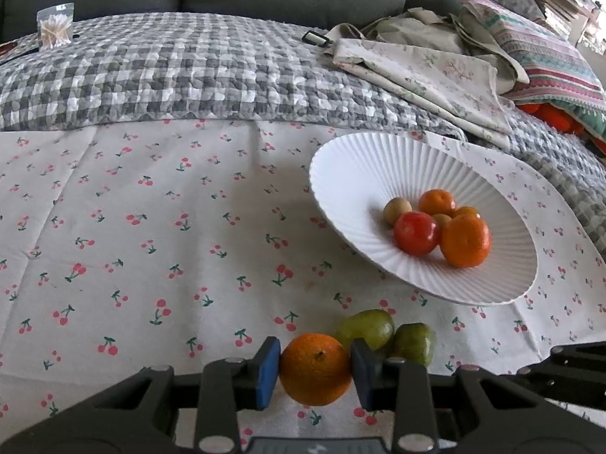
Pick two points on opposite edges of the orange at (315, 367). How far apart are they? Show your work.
True size ~ 3.1 cm
Edges: (315, 333), (315, 406)
Size in pixels = 406 - 333 = 73 px
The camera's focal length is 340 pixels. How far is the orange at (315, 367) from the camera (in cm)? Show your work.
Depth = focal length * true size / size in pixels = 340 * 3.1 / 73 = 14.4 cm
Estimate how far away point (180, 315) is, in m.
0.20
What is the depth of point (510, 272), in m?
0.25
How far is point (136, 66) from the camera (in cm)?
31.6
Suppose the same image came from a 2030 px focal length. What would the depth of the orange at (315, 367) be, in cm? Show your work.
Depth = focal length * true size / size in pixels = 2030 * 3.1 / 73 = 86.2 cm
